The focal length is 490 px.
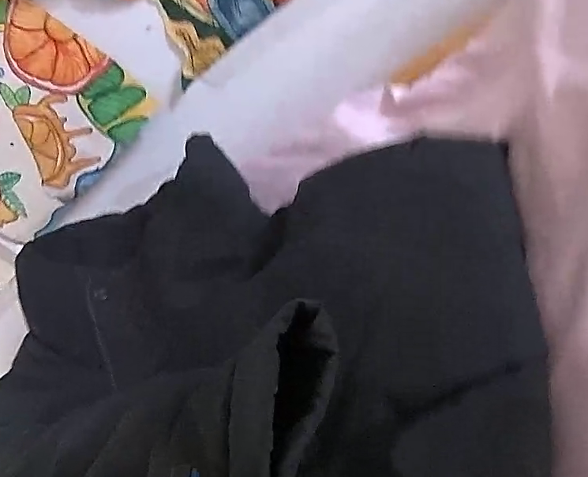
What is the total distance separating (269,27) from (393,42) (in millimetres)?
102

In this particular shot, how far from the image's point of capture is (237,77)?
1.349 feet

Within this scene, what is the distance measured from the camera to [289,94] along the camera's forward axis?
42.0 cm

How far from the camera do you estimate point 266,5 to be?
1.219ft

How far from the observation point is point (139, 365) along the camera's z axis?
0.995 ft

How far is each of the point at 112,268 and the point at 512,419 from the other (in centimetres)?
30.9

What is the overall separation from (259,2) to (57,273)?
0.909 ft

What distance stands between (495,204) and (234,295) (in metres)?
0.14

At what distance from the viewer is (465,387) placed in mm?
151

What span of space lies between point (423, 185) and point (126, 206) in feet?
1.18

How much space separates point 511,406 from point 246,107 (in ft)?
1.16

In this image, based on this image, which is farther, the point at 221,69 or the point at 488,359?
the point at 221,69

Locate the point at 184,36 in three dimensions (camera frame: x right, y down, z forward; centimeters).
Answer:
(-8.7, -17.8, 38.8)

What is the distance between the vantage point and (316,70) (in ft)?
1.33

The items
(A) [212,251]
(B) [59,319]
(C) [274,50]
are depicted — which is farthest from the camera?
(C) [274,50]

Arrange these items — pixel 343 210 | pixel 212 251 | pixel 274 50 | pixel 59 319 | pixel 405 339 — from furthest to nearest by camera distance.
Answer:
pixel 274 50, pixel 59 319, pixel 212 251, pixel 343 210, pixel 405 339

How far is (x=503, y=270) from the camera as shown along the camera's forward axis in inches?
6.86

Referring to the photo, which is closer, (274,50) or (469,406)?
(469,406)

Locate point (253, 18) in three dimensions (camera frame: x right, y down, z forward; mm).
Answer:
(-27, -187, 378)

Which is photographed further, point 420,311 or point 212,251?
point 212,251

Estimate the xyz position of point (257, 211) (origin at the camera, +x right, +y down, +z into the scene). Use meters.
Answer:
(-0.023, -0.017, 0.314)

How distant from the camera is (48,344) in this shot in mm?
353

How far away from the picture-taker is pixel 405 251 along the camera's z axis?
20.3cm
